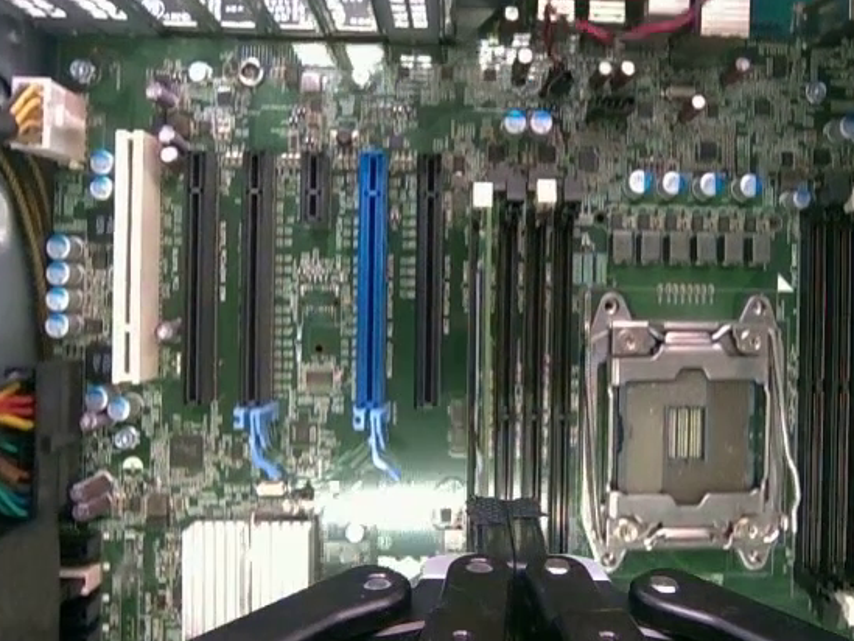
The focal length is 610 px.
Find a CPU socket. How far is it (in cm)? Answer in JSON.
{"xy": [688, 464], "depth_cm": 22.9}
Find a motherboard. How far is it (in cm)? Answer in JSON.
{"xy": [598, 285], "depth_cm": 23.0}
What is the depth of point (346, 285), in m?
0.226
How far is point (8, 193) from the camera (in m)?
0.210
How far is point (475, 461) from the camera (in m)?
0.227
